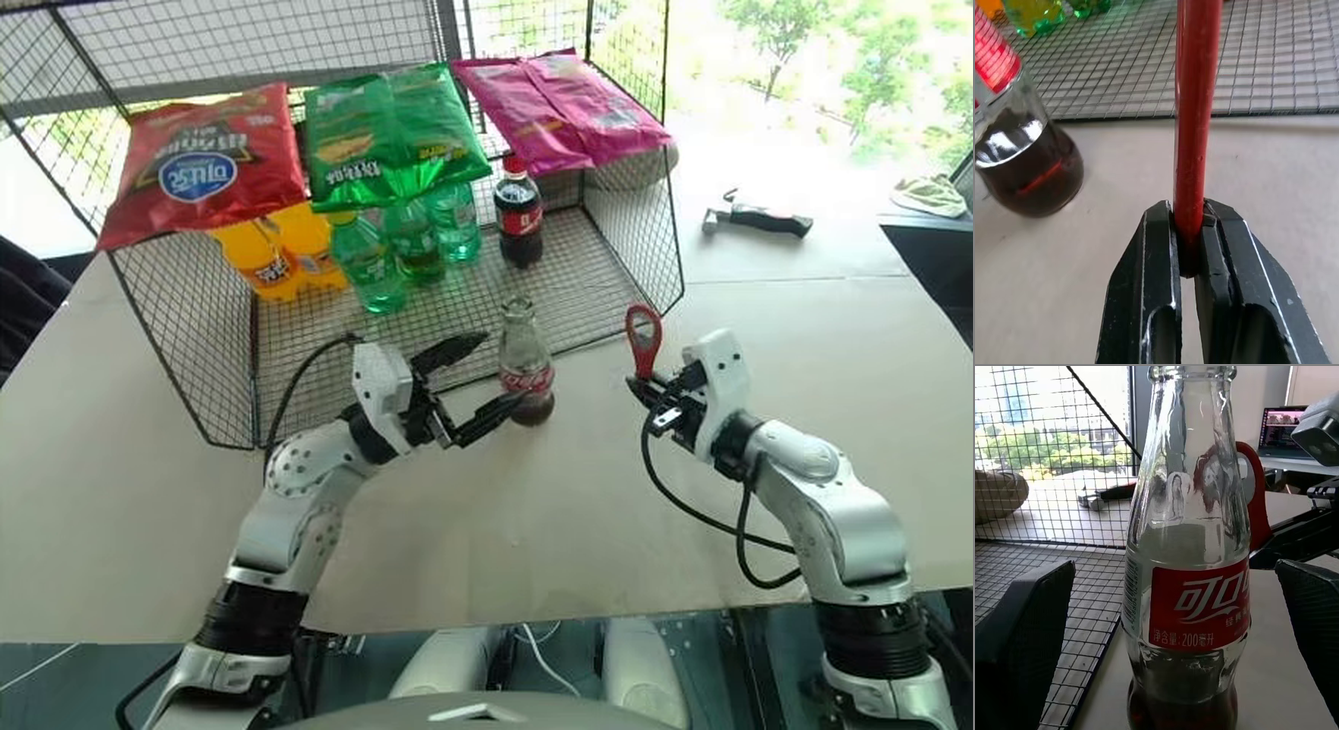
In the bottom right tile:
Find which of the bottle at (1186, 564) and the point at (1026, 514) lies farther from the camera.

the point at (1026, 514)

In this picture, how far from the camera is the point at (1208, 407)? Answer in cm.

around 10.4cm

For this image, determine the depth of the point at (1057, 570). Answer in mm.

around 86mm

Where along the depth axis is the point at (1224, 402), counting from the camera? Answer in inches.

around 4.2in

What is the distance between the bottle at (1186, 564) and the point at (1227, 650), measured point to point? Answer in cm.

around 4.1cm

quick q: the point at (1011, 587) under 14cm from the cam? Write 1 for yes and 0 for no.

1

